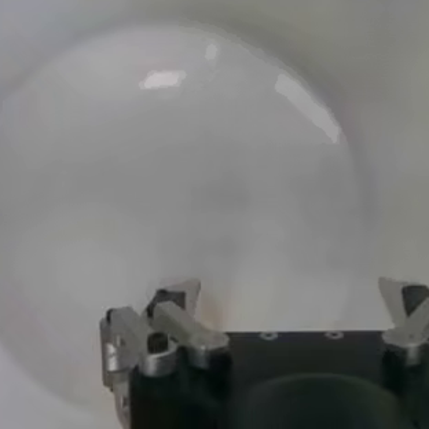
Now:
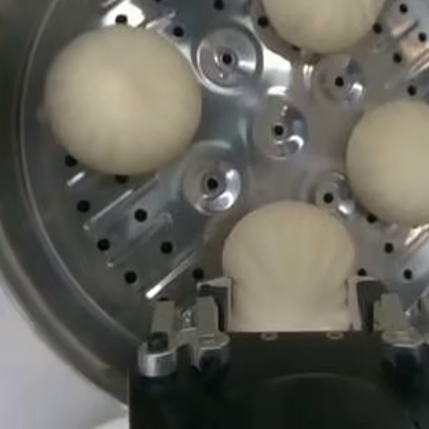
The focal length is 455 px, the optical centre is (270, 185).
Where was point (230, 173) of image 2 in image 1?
out of view
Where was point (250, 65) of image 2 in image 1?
out of view
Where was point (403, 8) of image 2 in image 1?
out of view
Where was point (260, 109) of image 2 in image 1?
out of view
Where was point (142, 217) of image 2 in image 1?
out of view
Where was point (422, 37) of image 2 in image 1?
out of view
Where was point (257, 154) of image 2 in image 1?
out of view
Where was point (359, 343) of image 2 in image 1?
on the gripper
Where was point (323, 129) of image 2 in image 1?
out of view
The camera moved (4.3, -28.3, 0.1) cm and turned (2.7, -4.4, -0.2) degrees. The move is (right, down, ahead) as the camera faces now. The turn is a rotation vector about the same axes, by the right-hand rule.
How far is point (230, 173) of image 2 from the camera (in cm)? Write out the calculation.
In image 1: out of view, so can't triangulate
Depth ≈ 26.2 cm
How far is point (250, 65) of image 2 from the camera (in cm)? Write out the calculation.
In image 1: out of view, so can't triangulate
Depth ≈ 26.7 cm
